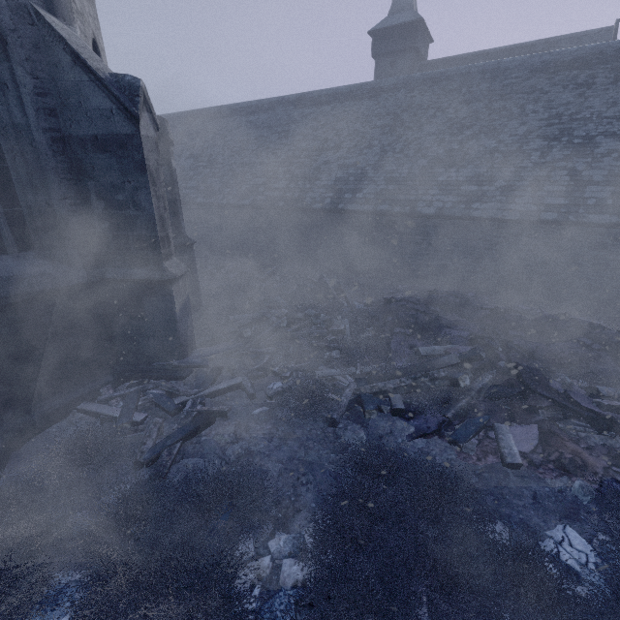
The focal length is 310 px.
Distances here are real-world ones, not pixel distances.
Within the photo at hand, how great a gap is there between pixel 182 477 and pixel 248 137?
2002 cm

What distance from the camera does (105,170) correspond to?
5.13m

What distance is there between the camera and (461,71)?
1480 centimetres

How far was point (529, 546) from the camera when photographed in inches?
130

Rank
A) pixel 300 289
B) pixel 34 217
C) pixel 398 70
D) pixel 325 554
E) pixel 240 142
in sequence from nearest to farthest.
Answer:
pixel 325 554 → pixel 34 217 → pixel 300 289 → pixel 240 142 → pixel 398 70

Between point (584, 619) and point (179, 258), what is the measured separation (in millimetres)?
9543

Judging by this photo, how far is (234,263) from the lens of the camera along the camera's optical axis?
15.3 meters

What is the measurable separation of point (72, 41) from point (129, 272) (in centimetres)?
345

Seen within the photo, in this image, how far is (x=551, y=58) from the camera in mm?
13094

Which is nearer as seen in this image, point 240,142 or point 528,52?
point 240,142

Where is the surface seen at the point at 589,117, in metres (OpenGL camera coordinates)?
(9.91, 6.82, -10.99)

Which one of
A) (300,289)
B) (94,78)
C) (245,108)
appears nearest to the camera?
(94,78)

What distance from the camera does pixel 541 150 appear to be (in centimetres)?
1110

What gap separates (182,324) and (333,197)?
9972 millimetres

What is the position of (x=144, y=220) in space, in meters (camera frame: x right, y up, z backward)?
(-2.88, 1.56, -5.41)

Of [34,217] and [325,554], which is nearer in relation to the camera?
[325,554]

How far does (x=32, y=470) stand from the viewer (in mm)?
4559

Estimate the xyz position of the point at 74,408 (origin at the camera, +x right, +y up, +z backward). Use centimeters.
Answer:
(-430, -179, -566)

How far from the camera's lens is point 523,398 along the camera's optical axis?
566 cm

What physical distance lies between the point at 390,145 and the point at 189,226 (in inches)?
481

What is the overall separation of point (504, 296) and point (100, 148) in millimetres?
11602

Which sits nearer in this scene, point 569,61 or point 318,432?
point 318,432

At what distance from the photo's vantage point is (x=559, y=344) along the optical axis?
7234 mm
